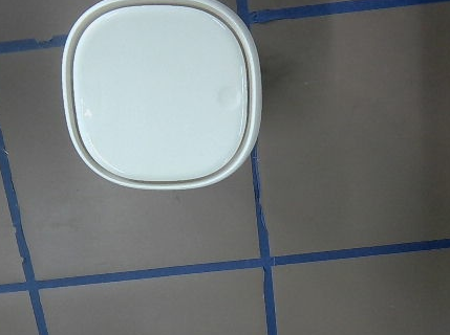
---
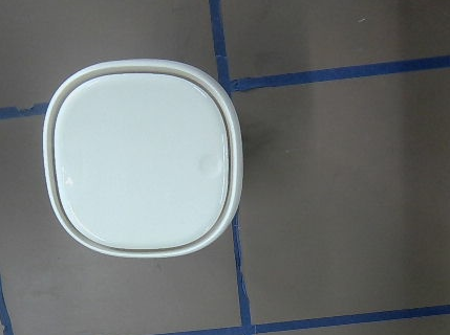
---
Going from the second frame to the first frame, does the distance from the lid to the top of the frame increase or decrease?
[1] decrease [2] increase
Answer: [1]
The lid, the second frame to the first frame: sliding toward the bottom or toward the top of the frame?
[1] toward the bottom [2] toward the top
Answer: [2]
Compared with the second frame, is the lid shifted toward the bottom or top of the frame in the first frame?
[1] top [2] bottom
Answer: [1]
